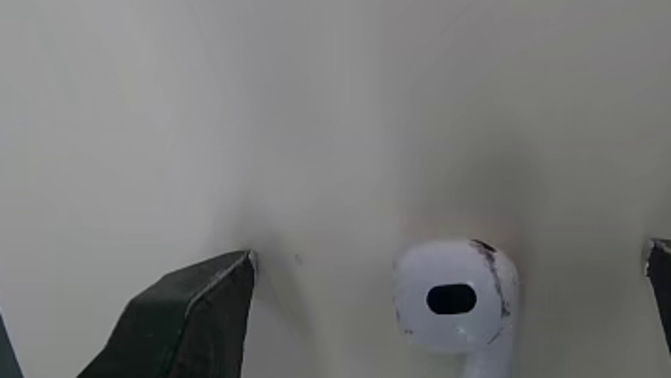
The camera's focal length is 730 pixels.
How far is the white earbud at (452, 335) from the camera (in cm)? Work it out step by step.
Physical size ≈ 1.4 cm
Edge pixels: (410, 335), (513, 335)
Size in the image = 513 − 410 = 103 px
Depth = focal length × physical size / size in the image = 730 × 1.4 / 103 = 9.9 cm
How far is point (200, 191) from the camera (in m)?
0.104
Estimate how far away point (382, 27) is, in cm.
9.5
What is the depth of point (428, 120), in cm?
9.8
